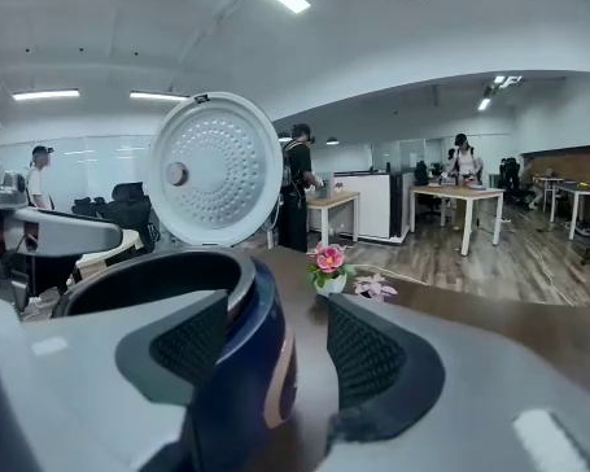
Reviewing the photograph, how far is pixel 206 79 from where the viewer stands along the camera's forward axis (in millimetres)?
3387

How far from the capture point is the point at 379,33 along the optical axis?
1.682 m

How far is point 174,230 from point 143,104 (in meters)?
5.716

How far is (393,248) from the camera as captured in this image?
8.303 feet

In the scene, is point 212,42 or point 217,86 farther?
point 217,86

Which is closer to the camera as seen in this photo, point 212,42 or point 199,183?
point 199,183

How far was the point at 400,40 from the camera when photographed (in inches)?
62.99

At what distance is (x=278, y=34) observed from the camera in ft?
7.534

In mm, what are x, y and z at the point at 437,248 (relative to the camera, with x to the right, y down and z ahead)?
(1856, 222, 2316)

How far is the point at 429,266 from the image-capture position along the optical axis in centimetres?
195.2

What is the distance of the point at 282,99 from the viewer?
9.707 feet

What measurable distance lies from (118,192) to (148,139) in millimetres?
3721

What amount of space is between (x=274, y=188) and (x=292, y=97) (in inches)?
134.26

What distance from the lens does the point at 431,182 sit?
3257 mm

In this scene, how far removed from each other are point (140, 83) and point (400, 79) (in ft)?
17.443

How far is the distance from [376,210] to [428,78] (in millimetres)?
1837

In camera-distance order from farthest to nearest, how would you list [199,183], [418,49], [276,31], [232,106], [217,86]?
[217,86]
[276,31]
[418,49]
[199,183]
[232,106]

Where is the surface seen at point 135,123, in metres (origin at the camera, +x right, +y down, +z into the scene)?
(-3.969, -2.628, 3.434)

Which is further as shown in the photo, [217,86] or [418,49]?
[217,86]

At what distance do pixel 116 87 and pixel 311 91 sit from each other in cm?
472.0

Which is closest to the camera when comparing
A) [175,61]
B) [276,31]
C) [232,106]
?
[232,106]

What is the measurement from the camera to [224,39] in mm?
2247

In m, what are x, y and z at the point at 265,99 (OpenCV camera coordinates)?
(-0.551, -2.613, 3.158)
